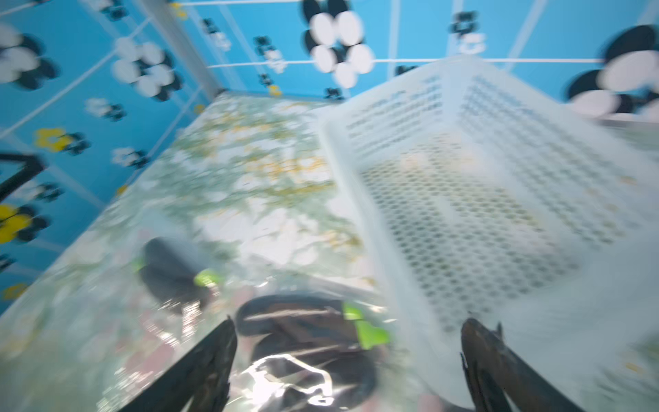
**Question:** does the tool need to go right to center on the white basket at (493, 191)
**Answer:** Yes.

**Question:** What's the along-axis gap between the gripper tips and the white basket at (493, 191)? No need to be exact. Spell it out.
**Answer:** Two hundred fifty-two millimetres.

